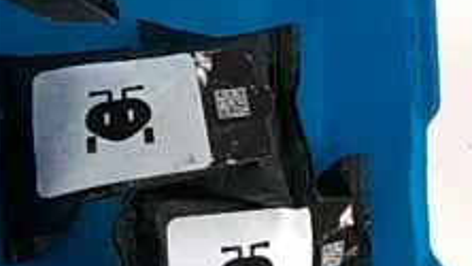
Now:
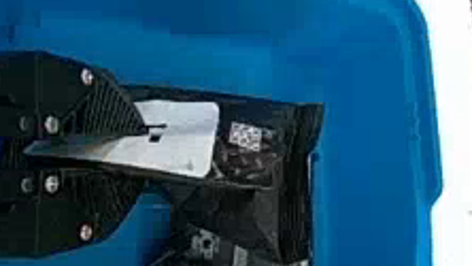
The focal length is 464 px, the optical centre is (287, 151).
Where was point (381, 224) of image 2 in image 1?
[377, 141]
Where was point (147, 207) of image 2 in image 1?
hidden
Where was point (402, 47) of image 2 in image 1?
out of view
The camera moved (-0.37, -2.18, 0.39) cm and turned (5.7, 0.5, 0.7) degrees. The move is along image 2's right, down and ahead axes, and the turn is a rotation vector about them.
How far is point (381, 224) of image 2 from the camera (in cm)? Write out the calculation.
Same point in image 1: (377, 141)
Lens distortion: small
Without the rotation = (377, 141) rotated by (-5.7, -0.5, -0.7) degrees = (373, 186)
Disparity in y = 186 − 224 = -38 px
Pixels from centre = 186 − 151 = 35 px
Depth = (focal length × move down − pixels from centre × move ahead) ÷ disparity = (464 × (-2.18) − 35 × 0.39) ÷ (-38) = (-1011.52 − 13.65) ÷ (-38) = -1025.17 ÷ (-38) = 27.0 cm
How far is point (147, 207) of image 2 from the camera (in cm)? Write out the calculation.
Same point in image 1: hidden, so can't triangulate
Depth by eye ≈ 23.3 cm
